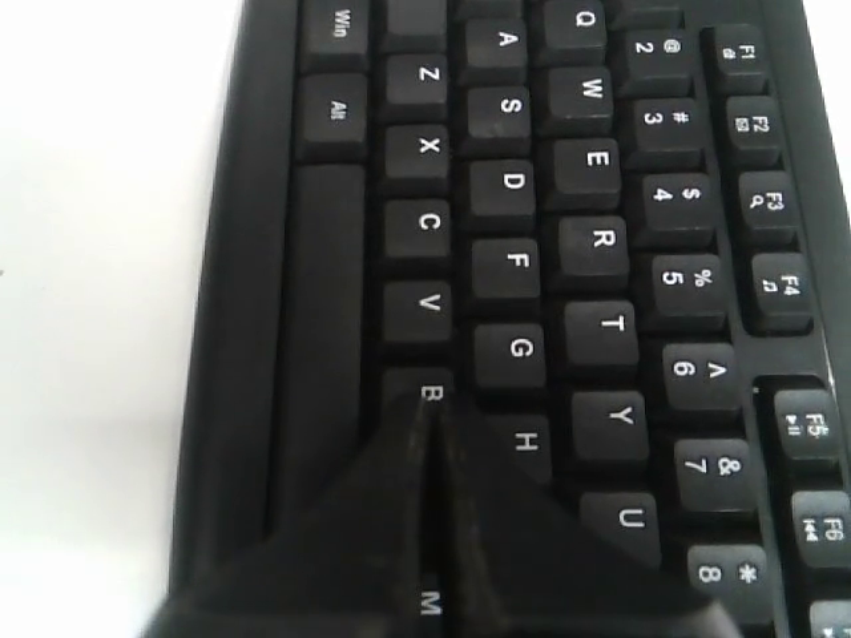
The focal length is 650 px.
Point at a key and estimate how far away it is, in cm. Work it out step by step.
Position in the image: (580, 169)
Endpoints: (543, 175), (620, 173)
Apparent span = √((620 − 543)² + (175 − 173)²) = 77 px
Real span ≈ 1.7 cm
Distance = focal length × real span ÷ apparent span = 650 × 1.7 ÷ 77 = 14.4 cm
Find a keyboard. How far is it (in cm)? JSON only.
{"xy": [560, 212], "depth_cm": 14.5}
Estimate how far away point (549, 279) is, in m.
0.140
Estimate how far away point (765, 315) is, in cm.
13.4
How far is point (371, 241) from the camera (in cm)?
14.5
